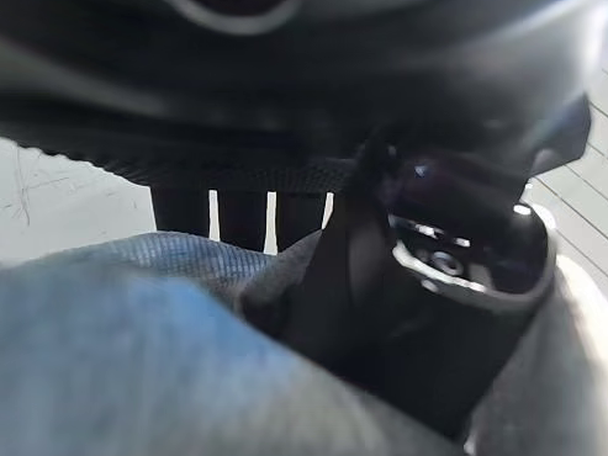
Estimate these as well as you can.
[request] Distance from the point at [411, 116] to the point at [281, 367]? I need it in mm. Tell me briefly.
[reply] About 51 mm apart.
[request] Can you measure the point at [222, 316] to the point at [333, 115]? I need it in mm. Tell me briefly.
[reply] Close to 46 mm.
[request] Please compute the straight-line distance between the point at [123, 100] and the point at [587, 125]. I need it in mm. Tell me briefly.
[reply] The distance is about 83 mm.
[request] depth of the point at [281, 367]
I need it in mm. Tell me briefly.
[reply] 71 mm.
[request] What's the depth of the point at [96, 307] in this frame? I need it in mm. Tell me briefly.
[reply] I'd estimate 72 mm.
